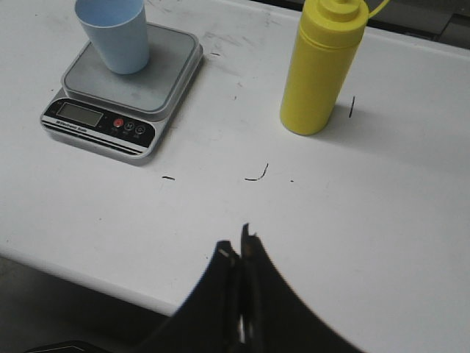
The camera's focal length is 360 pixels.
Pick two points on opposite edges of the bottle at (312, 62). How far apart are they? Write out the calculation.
True size ≈ 5.8 cm
Opposite edges: (292, 57), (347, 71)
Size in the image = sqrt((347 - 292)^2 + (71 - 57)^2) = 57 px
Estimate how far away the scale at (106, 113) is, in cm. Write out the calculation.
True size ≈ 14.7 cm
Opposite edges: (74, 61), (173, 113)
Size in the image = sqrt((173 - 74)^2 + (113 - 61)^2) = 112 px
Distance from the camera = focal length * true size / size in the image = 360 * 14.7 / 112 = 47.2 cm
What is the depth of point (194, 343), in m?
0.063
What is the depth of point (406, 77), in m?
0.520
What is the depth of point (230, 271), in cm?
9.1
